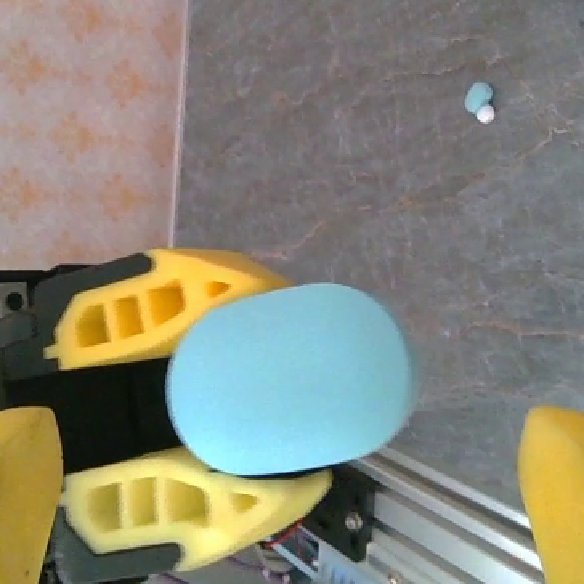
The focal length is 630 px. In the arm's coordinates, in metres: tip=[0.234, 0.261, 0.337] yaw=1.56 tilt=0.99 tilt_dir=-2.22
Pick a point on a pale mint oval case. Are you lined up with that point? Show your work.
Pale mint oval case: at (289, 381)
Going straight down, the gripper lands: right of the picture
Error right in the picture ≈ -0.033 m
Error up in the picture ≈ 0.000 m
Picture right, in the arm's axes = (cos(yaw), sin(yaw)) = (cos(1.56), sin(1.56)) = (0.011, 1.000)
Picture up, in the arm's axes = (-sin(yaw), cos(yaw)) = (-1.000, 0.011)
Move = error right * picture right + error up * picture up = -0.033 * (0.011, 1.000) + 0.000 * (-1.000, 0.011) = (0.000, -0.033) m
Target = tip + move = (0.234, 0.261) + (0.000, -0.033) = (0.234, 0.228) m
Distance to move = sqrt(0.000^2 + (-0.033)^2) = 0.033 m
Lined up (within 0.02 m)? 0.033 >= 0.02, so no
